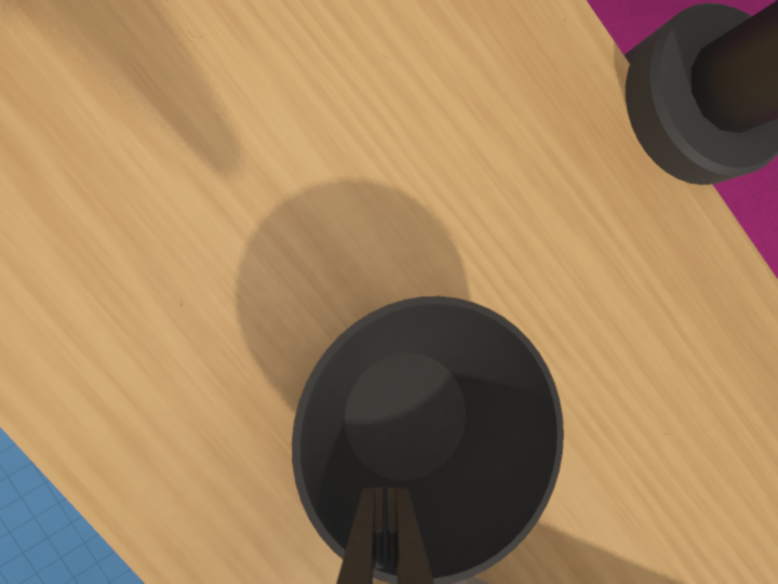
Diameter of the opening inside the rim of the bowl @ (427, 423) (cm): 9.5 cm
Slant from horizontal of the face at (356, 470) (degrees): 53°
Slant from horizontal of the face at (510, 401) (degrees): 62°
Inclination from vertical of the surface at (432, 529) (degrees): 28°
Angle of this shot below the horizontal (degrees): 77°
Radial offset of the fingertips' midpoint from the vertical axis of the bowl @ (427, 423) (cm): 2.9 cm
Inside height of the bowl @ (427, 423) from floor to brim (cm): 4.0 cm
